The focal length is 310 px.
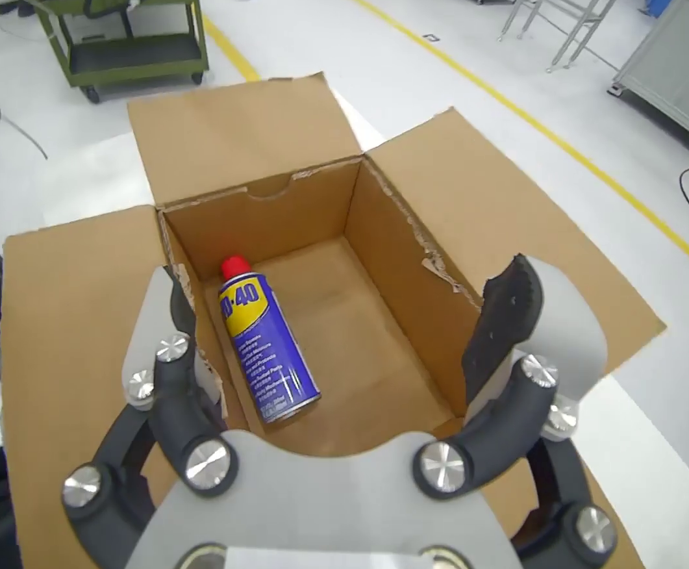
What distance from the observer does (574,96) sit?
216.2 centimetres

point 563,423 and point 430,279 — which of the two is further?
point 430,279

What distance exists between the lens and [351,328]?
423mm

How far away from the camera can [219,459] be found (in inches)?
2.37

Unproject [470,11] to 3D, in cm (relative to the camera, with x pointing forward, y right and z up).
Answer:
(269.8, 125.8, 270.4)

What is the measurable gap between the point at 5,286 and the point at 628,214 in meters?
2.345

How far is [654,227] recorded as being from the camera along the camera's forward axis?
1595mm

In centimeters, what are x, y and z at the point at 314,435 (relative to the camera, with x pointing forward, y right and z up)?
(36.2, -3.5, -17.1)

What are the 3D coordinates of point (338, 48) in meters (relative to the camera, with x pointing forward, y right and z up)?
(1.986, -0.047, 1.657)

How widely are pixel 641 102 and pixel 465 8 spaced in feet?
6.077

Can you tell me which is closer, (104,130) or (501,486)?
(501,486)

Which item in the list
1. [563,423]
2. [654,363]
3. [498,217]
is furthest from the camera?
[654,363]

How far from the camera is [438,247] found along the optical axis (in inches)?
12.04

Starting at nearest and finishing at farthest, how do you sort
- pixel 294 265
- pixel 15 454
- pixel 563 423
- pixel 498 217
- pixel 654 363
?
pixel 563 423, pixel 15 454, pixel 498 217, pixel 294 265, pixel 654 363

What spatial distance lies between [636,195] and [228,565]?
2.486 meters

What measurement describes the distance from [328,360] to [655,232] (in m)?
2.123

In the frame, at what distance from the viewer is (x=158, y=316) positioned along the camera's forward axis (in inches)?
3.64

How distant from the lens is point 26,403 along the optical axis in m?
0.193

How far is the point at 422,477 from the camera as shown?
59mm

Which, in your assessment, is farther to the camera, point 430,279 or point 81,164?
point 81,164

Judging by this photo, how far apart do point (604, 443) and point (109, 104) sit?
217.6 cm

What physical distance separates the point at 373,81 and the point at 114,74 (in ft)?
4.662

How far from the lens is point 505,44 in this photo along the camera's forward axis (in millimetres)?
2429
